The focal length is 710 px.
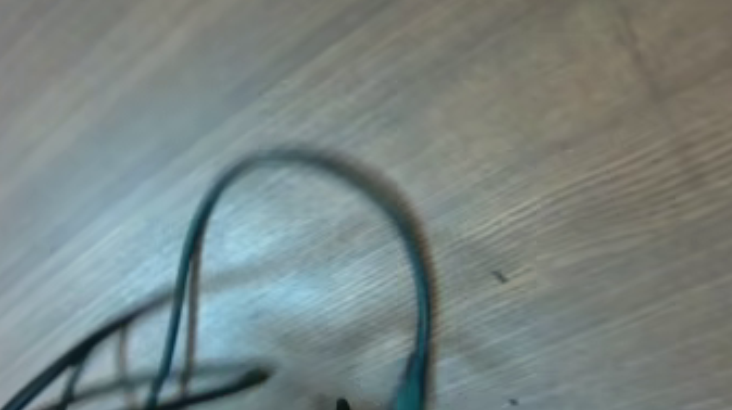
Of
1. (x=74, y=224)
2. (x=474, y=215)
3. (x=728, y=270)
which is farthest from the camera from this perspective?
(x=74, y=224)

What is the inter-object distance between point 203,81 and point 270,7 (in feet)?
0.190

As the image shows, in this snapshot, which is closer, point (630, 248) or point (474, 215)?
point (630, 248)

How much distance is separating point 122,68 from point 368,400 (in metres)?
0.239

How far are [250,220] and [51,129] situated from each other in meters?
0.166

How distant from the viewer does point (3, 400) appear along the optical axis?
481mm

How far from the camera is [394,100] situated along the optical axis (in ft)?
1.100

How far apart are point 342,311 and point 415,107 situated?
0.107 m

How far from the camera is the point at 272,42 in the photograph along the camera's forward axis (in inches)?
14.46

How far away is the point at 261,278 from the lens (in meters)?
0.375

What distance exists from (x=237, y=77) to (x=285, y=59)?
0.104ft

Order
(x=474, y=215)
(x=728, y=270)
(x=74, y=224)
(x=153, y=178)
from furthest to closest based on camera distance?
(x=74, y=224), (x=153, y=178), (x=474, y=215), (x=728, y=270)

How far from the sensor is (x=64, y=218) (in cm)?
44.7

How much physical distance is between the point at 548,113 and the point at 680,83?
0.178 feet

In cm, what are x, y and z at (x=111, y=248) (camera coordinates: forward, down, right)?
(42.8, 2.6, -15.2)

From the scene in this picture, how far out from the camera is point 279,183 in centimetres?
36.9

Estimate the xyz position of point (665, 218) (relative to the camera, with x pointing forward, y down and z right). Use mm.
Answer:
(279, 5, 121)

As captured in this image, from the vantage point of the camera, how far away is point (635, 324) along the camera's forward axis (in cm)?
28.6

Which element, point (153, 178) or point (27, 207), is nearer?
point (153, 178)

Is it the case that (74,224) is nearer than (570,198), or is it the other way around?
(570,198)

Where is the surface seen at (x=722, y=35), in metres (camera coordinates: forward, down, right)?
(0.266, -0.066, 0.139)

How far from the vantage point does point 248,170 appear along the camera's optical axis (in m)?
0.378

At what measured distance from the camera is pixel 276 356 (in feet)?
1.224
